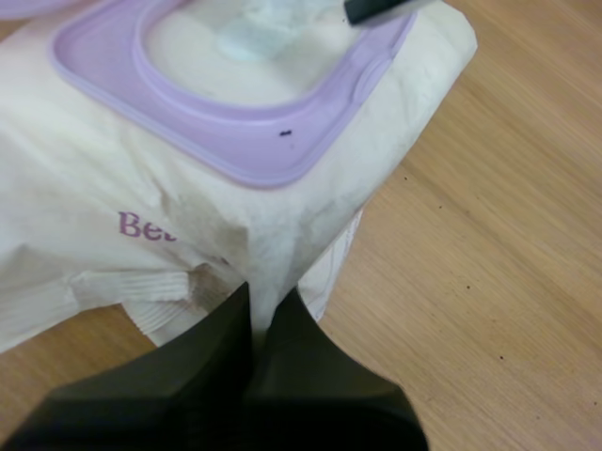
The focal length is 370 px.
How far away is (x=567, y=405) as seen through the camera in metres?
0.17

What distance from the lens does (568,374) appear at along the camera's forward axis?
17.3 centimetres

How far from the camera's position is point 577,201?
23.0cm

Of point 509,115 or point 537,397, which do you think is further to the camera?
point 509,115

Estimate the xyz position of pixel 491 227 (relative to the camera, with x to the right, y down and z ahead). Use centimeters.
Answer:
(10.0, 0.2, 19.8)

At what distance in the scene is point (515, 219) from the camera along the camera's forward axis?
0.21 meters

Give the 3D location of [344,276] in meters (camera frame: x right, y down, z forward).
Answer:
(0.016, 0.023, 0.160)

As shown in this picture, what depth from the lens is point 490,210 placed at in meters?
0.20

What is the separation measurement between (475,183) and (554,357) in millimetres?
97

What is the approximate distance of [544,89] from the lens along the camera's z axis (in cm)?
27.6

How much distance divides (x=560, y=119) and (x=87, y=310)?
316mm

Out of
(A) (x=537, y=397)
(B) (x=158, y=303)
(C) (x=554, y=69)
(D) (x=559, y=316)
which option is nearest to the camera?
(B) (x=158, y=303)

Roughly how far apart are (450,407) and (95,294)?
14.5 centimetres

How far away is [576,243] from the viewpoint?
21.3 cm

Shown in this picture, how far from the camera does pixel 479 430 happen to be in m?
0.15

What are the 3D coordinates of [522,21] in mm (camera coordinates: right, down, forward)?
(186, -176, 314)

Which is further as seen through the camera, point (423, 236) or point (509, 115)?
point (509, 115)

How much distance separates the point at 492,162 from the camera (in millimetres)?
222

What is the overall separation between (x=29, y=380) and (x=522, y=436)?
186 millimetres

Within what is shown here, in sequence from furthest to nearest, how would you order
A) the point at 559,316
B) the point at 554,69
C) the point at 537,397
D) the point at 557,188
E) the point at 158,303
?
the point at 554,69
the point at 557,188
the point at 559,316
the point at 537,397
the point at 158,303

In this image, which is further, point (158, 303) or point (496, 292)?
point (496, 292)

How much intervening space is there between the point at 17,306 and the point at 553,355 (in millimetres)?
226

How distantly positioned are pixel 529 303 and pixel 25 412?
0.691ft
